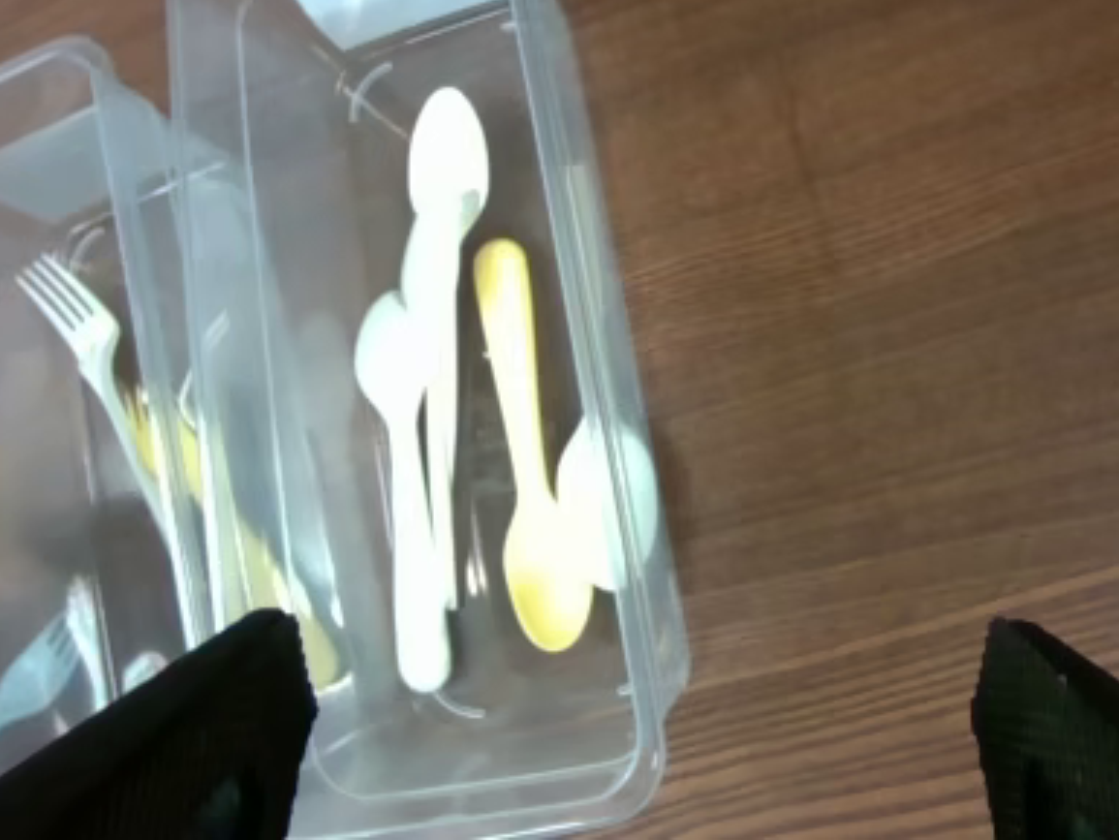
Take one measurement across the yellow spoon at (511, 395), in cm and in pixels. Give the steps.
True size ≈ 15.8 cm
Edge pixels: (482, 249), (562, 648)
Size in pixels = √((562 − 482)² + (648 − 249)²) = 407 px
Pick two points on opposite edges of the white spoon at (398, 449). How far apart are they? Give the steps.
True size ≈ 15.9 cm
Edge pixels: (389, 292), (413, 689)
Size in pixels = √((413 − 389)² + (689 − 292)²) = 398 px
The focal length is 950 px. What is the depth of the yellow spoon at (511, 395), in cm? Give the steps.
Distance from the camera = focal length × true size / size in pixels = 950 × 15.8 / 407 = 36.9 cm
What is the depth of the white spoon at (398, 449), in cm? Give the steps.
Distance from the camera = focal length × true size / size in pixels = 950 × 15.9 / 398 = 38.0 cm
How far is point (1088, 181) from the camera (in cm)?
34.5
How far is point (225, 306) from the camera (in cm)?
33.7
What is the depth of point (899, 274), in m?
0.355
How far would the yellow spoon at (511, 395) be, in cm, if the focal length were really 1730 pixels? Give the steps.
Distance from the camera = focal length × true size / size in pixels = 1730 × 15.8 / 407 = 67.2 cm
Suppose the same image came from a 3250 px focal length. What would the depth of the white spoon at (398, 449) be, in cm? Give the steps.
Distance from the camera = focal length × true size / size in pixels = 3250 × 15.9 / 398 = 129.8 cm
